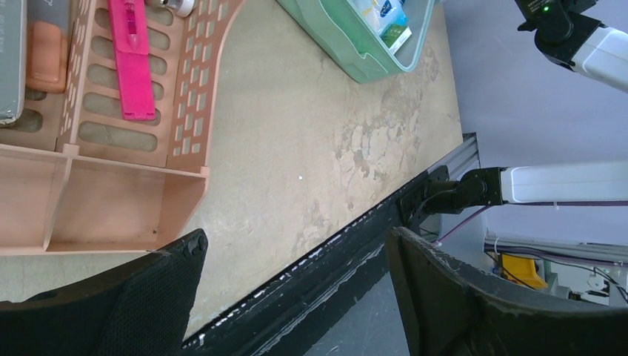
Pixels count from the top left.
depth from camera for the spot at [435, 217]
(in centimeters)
65.4

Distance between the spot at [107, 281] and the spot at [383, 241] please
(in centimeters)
48.3

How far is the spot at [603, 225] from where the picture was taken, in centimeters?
68.7

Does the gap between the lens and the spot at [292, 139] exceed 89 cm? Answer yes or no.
No

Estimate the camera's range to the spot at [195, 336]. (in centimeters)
31.6

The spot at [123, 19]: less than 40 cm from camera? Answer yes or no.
Yes

